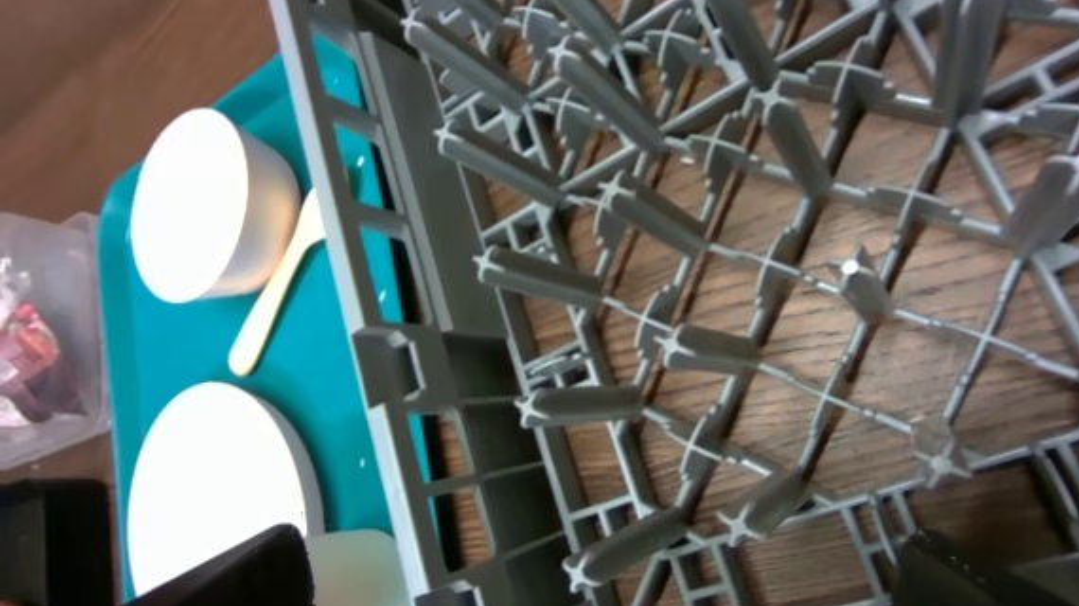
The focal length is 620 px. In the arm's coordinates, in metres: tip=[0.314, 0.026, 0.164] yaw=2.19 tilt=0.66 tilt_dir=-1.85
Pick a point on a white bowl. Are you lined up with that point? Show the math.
White bowl: pixel (216, 192)
Spot straight below the gripper: (786, 448)
Error right in the image ~ -0.319 m
Error up in the image ~ 0.136 m
Image right, in the arm's axes = (cos(yaw), sin(yaw)) = (cos(2.19), sin(2.19)) = (-0.580, 0.814)
Image up, in the arm's axes = (-sin(yaw), cos(yaw)) = (-0.814, -0.580)
Move = error right * image right + error up * image up = -0.319 * (-0.580, 0.814) + 0.136 * (-0.814, -0.580) = (0.074, -0.339) m
Target = tip + move = (0.314, 0.026) + (0.074, -0.339) = (0.388, -0.313) m
Distance to move = sqrt(0.074**2 + (-0.339)**2) = 0.347 m
Lined up (within 0.02 m)? 0.347 >= 0.02, so no
